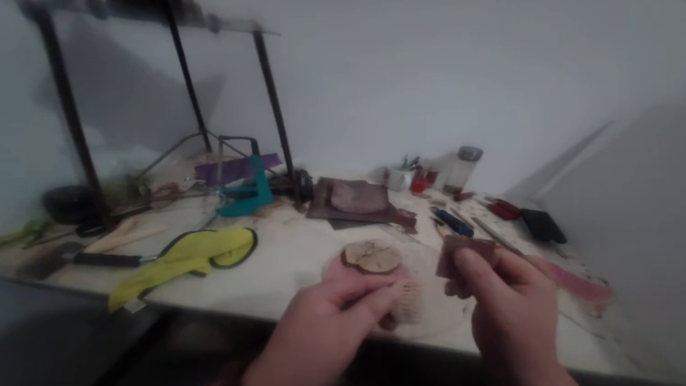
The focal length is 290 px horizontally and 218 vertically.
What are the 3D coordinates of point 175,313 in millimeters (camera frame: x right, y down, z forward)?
(-575, 551, 976)

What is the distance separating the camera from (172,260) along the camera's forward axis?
518 millimetres

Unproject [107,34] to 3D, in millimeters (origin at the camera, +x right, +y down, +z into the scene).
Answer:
(-549, -487, 753)

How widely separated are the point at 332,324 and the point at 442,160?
85.3 cm

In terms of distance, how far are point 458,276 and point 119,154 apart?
84.2 cm

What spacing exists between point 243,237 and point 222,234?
0.04m

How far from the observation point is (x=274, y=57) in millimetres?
1289

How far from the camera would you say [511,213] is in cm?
78.9

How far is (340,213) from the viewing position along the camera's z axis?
738 mm

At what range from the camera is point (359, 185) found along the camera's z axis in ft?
2.93

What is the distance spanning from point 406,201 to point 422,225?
13.8 cm

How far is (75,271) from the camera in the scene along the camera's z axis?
0.50m

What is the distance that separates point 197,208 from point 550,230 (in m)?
0.90

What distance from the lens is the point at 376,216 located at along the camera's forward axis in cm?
74.2

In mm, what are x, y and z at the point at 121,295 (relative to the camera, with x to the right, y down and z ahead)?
(-354, 218, 463)

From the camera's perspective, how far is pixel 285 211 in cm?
73.0

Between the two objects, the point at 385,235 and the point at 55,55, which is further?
the point at 385,235

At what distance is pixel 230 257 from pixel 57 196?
0.38 meters

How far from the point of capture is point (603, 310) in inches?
19.67
